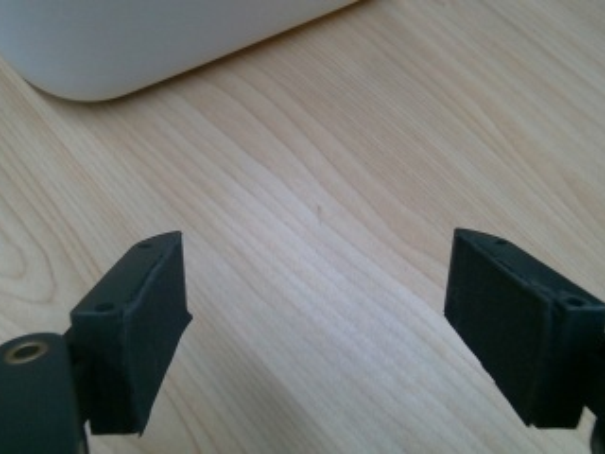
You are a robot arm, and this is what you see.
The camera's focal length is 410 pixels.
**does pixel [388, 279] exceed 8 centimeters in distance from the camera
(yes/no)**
yes

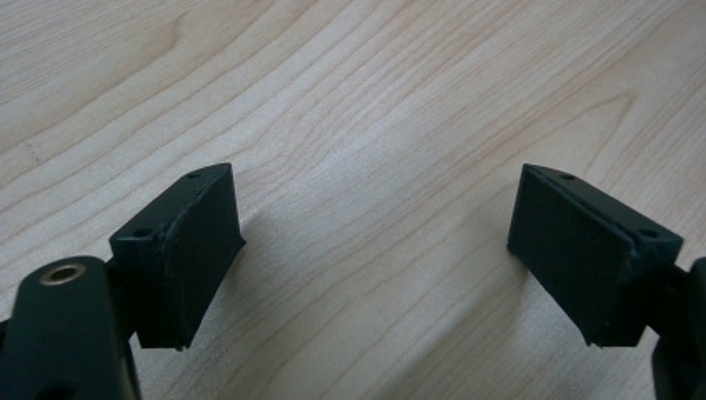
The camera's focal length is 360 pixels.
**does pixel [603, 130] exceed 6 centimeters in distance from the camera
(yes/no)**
yes

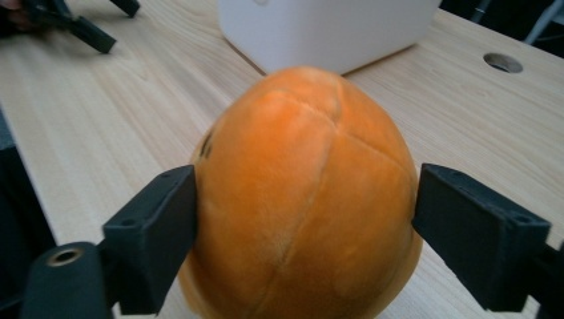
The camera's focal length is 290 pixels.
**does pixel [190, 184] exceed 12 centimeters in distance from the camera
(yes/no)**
no

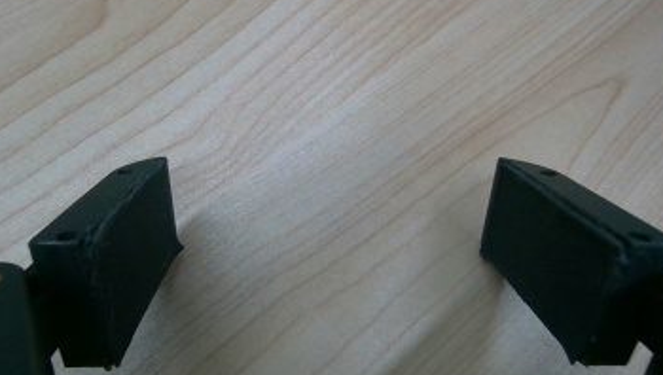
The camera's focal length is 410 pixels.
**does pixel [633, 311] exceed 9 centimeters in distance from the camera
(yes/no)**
no

